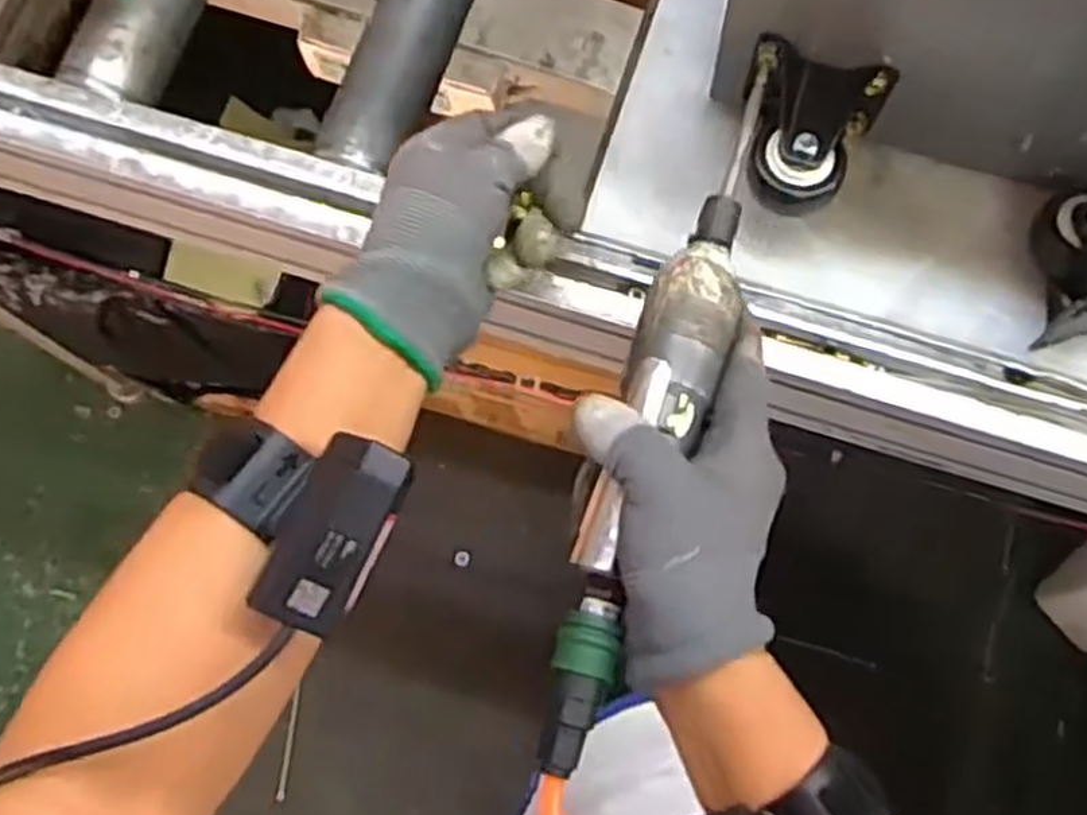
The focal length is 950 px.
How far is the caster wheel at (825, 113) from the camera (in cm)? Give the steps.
Endpoints: (783, 37), (783, 213)
True size ≈ 8.6 cm
Apparent size = 213 − 37 = 176 px
Distance = focal length × true size / apparent size = 950 × 8.6 / 176 = 46.4 cm
